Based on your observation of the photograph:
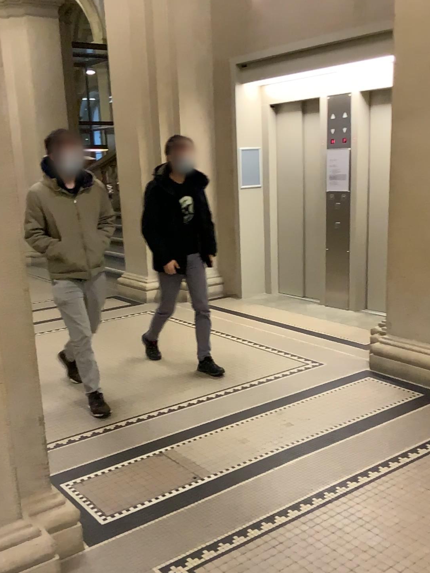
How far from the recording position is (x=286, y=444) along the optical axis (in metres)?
3.58

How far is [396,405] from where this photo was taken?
13.2ft

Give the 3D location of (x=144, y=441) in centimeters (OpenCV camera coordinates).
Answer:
(-41, 91, 368)

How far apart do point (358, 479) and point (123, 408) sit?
5.67 ft

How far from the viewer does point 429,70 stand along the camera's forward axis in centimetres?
416

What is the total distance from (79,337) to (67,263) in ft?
1.61

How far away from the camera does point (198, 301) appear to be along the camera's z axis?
482 cm

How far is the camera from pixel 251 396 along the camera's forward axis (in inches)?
170

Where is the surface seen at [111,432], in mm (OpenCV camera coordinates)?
(-629, 891, 3823)

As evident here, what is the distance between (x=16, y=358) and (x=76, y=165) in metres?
1.98

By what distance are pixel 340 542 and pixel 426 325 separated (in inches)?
88.5

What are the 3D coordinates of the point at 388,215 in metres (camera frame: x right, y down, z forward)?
(1.26, -0.51, 4.60)

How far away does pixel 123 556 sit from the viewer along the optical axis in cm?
259

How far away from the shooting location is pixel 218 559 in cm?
254

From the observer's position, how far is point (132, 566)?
2523mm

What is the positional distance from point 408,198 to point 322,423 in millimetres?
1721

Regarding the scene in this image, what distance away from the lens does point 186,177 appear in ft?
15.5
